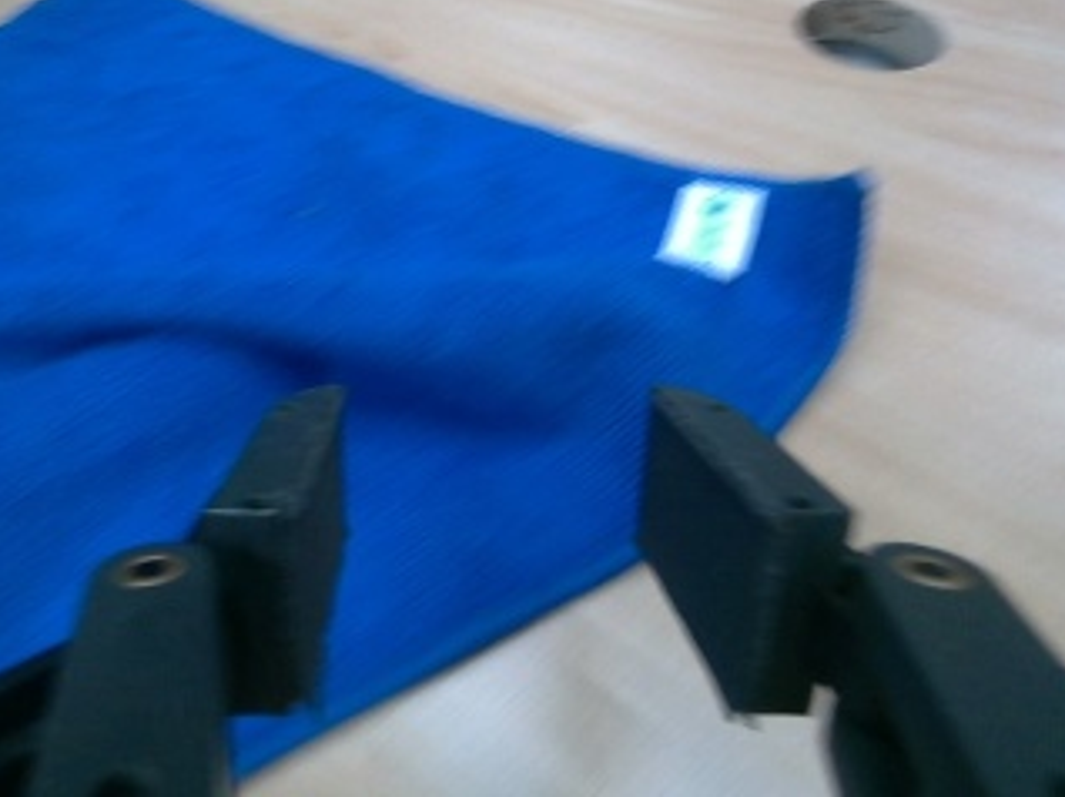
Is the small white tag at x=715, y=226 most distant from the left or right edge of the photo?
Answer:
left
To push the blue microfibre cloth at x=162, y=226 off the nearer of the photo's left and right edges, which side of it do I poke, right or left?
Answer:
right
